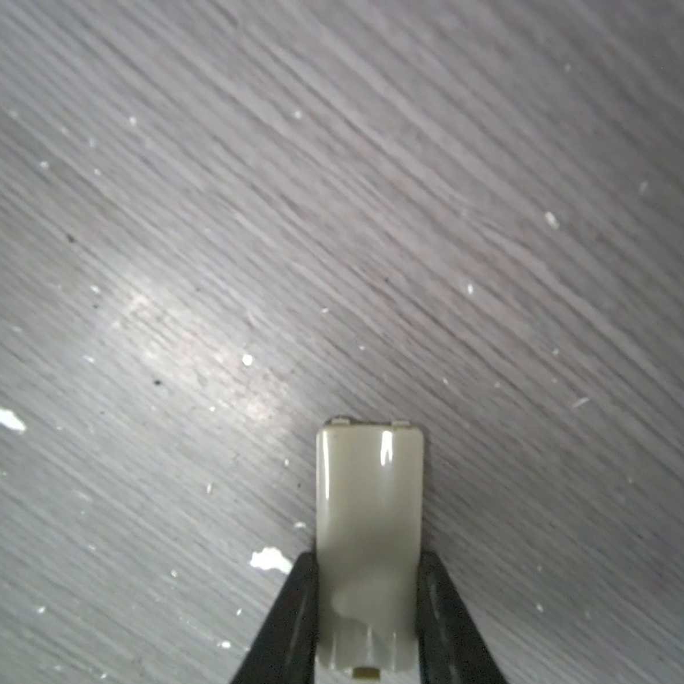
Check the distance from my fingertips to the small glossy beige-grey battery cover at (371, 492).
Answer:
Roughly 2.3cm.
